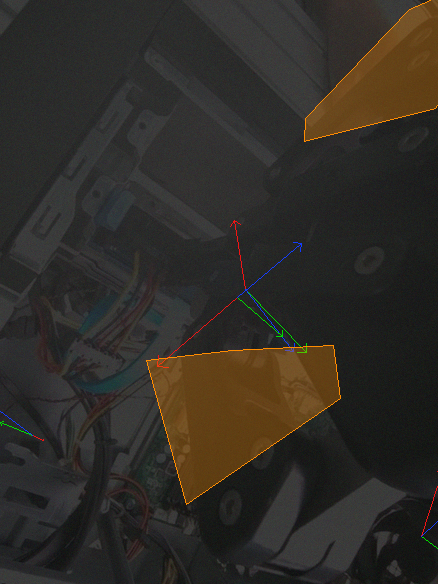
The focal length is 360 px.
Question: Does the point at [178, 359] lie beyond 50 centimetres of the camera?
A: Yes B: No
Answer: B

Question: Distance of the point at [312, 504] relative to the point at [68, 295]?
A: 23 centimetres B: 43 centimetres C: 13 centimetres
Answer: A

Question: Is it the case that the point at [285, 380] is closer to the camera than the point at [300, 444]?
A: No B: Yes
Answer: A

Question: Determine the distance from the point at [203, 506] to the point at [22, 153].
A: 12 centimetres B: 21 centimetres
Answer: A

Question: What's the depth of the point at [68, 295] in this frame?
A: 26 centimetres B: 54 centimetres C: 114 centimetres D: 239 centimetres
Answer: A

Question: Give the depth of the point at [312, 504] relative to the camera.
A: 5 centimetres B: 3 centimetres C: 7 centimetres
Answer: C

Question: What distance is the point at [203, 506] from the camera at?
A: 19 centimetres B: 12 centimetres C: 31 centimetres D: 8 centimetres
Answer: D

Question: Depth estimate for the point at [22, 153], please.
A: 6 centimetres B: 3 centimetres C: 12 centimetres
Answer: C

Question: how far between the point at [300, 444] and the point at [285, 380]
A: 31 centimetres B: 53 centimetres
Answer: A

